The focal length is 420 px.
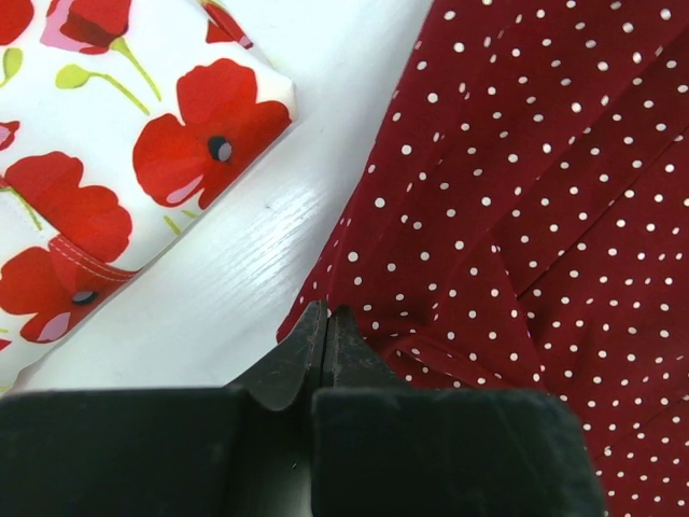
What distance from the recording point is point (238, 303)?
0.688 feet

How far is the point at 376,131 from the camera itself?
0.643ft

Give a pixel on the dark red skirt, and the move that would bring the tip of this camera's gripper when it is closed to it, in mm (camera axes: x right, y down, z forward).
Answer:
[518,193], offset (77, -46, 26)

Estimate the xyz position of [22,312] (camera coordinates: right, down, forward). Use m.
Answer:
(-0.132, 0.020, 0.170)

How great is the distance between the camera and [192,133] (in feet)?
0.550

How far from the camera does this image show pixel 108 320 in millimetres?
212

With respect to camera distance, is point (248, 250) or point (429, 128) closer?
point (429, 128)

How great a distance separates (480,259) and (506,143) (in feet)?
0.161

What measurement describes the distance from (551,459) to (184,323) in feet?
0.677

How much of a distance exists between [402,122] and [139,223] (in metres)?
0.113

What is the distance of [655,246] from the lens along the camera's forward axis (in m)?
0.187

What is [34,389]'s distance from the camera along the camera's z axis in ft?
0.715

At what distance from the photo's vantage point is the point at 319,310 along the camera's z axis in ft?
0.434

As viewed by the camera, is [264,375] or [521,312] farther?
[521,312]

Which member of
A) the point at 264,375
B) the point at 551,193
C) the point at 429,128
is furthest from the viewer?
the point at 551,193

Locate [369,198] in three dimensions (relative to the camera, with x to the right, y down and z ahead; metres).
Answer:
(0.008, -0.023, 0.150)

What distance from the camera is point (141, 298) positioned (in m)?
0.210

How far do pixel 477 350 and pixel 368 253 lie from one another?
0.074 metres
